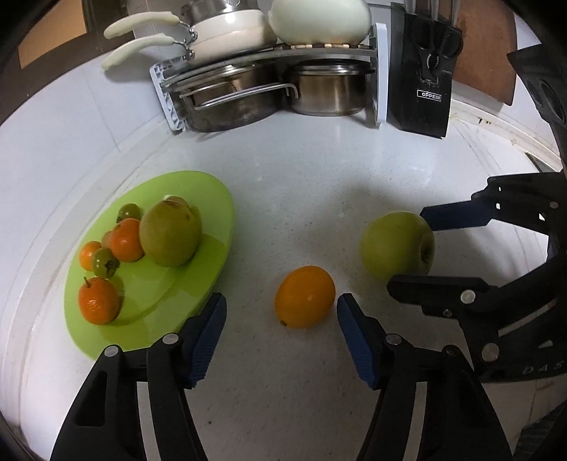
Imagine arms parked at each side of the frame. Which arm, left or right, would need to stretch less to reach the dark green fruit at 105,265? Left
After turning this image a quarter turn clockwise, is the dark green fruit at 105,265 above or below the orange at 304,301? Above
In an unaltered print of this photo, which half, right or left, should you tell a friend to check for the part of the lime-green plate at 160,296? Left
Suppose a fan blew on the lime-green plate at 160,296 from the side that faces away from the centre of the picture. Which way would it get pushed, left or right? Right
